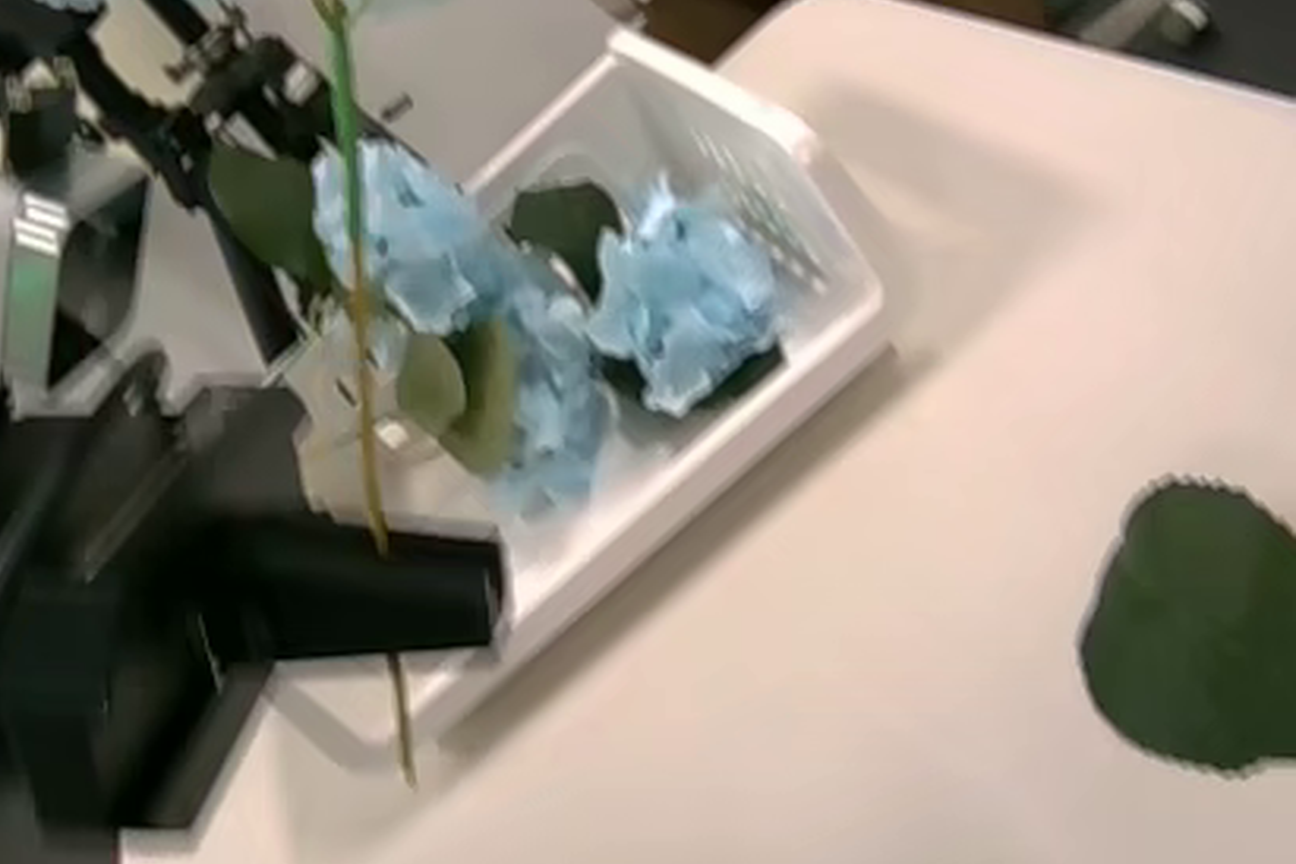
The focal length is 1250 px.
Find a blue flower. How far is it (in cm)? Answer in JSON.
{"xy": [682, 291], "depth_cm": 63.8}
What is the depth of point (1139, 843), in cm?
38.1
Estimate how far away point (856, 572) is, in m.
0.528
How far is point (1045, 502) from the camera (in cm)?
48.7
